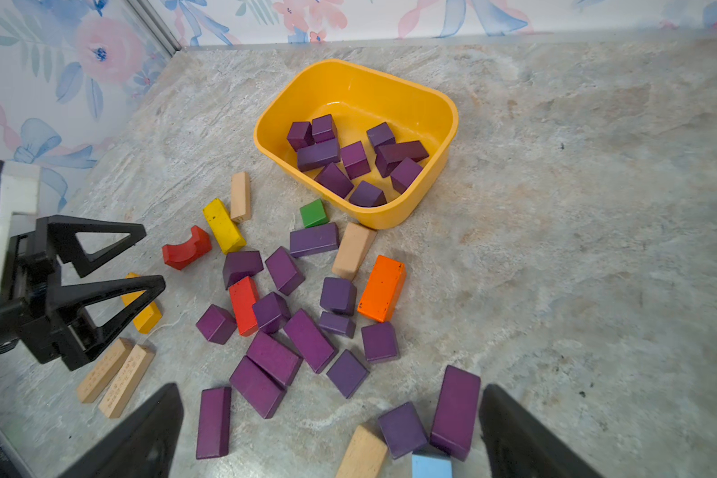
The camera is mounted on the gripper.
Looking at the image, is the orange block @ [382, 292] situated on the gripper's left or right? right
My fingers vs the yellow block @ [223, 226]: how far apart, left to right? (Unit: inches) left: 6.7
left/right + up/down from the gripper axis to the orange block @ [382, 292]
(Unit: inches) right: 1.7, then down: 4.4
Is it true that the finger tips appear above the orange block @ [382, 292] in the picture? no
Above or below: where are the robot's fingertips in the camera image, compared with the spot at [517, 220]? below
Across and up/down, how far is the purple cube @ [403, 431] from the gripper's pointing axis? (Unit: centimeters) right: 5.6, then down: 17.7
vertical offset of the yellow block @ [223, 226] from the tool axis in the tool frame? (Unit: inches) down: 4.3
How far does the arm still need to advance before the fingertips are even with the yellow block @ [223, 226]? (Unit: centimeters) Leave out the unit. 33.4
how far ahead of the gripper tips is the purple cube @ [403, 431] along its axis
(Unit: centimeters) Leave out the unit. 10.0
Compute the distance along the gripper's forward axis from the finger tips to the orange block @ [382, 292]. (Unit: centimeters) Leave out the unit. 19.4
